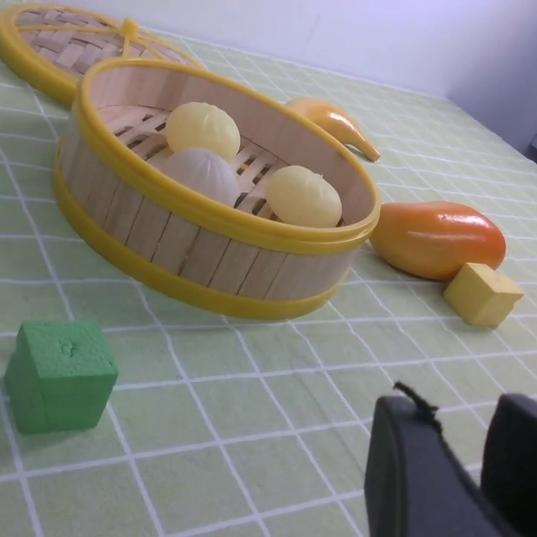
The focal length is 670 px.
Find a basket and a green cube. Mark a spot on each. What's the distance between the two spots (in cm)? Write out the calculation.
Basket: pixel (251, 267), depth ≈ 38.4 cm
Green cube: pixel (62, 370), depth ≈ 27.2 cm
Offset across the image ≈ 9.6 cm
Depth offset = 38.4 - 27.2 = 11.2 cm
Total distance = √(offset across the image² + depth offset²) = √(9.6² + 11.2²) = 14.8 cm
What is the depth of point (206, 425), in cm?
32.4
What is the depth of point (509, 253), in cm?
66.8
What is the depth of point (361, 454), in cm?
35.1
